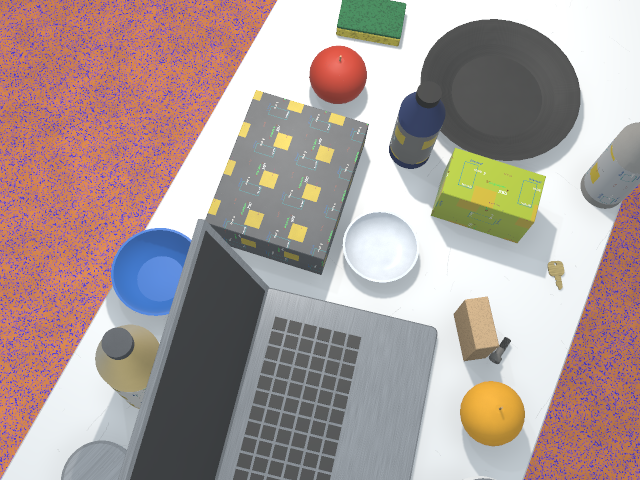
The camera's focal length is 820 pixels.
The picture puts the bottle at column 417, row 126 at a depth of 102.1 cm.
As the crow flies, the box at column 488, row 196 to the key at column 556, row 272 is 14.9 cm.
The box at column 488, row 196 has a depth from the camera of 103.2 cm.
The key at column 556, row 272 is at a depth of 108.4 cm.
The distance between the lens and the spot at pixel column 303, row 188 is 104.1 cm.
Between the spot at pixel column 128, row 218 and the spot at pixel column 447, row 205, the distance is 95.3 cm.
